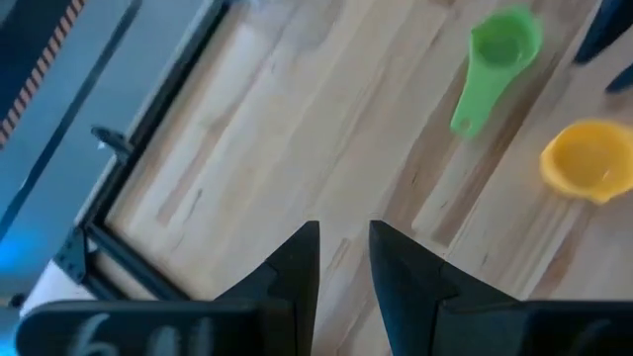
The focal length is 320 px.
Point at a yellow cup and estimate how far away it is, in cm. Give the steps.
Pixel: (587, 154)
Opposite edges: (586, 121), (586, 198)
Span in the image = 198 - 121 = 77 px
Actual span ~ 7.3 cm
Distance = focal length * actual span / span in the image = 320 * 7.3 / 77 = 30.3 cm
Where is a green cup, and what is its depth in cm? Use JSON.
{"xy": [506, 39], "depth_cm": 35.4}
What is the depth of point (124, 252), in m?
0.416
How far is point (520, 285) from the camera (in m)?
0.321
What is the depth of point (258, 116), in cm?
42.1
